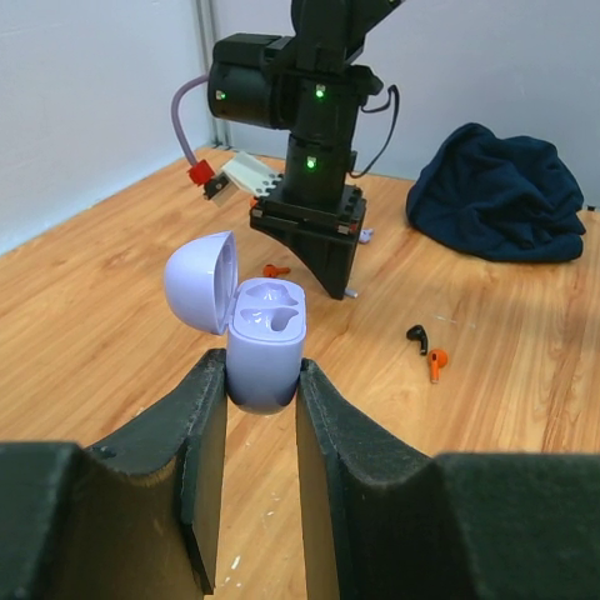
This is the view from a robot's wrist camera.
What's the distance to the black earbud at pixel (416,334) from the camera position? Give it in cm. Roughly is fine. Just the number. 44
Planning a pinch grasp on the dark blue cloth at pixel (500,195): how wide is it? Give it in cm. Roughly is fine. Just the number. 18
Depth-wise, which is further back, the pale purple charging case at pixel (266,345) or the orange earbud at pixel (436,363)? orange earbud
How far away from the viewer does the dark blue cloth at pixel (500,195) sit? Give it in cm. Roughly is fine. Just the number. 53
